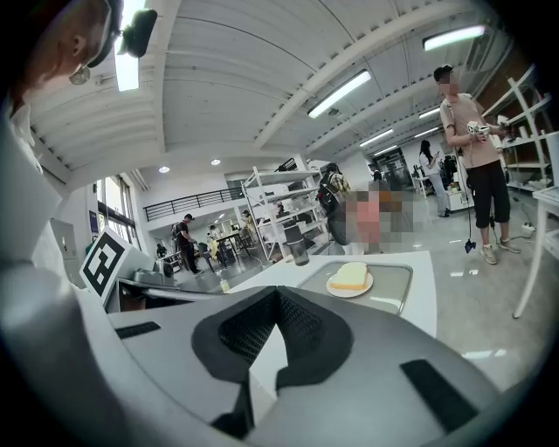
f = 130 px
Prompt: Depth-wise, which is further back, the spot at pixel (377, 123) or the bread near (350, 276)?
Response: The spot at pixel (377, 123)

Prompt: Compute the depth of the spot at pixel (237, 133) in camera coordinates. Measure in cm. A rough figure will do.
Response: Approx. 234 cm

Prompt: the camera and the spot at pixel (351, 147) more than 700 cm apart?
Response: No

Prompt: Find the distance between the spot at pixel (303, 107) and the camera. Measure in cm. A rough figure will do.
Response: Approx. 208 cm

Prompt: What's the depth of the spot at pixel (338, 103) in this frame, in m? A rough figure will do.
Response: Approx. 2.06 m

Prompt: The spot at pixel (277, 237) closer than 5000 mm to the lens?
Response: Yes

